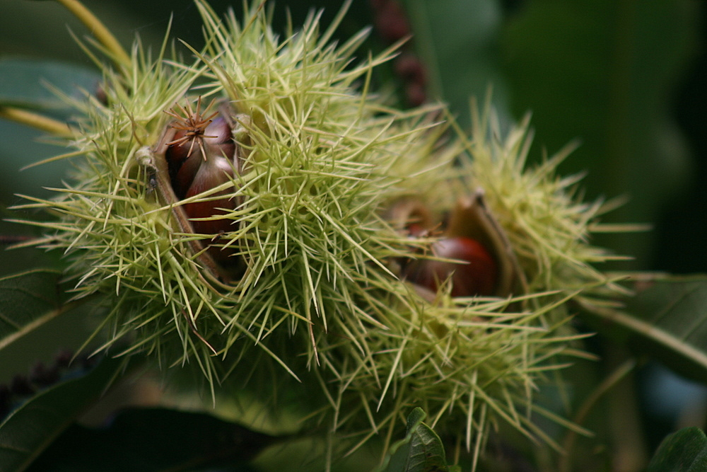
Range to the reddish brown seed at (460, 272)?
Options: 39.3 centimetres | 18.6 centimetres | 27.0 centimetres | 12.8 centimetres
18.6 centimetres
